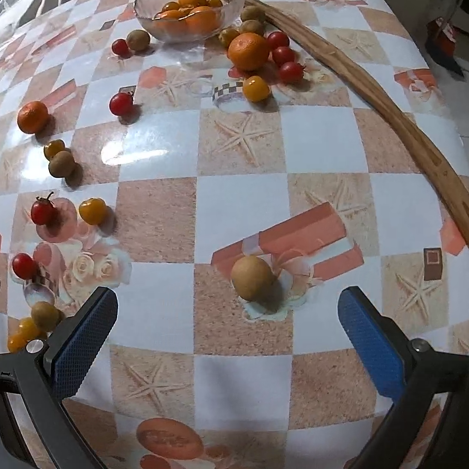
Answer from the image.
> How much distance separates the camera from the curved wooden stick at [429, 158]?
Roughly 16.4 centimeters
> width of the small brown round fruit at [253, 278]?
Roughly 2.4 centimeters
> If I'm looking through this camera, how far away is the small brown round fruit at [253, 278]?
Roughly 15.0 centimeters
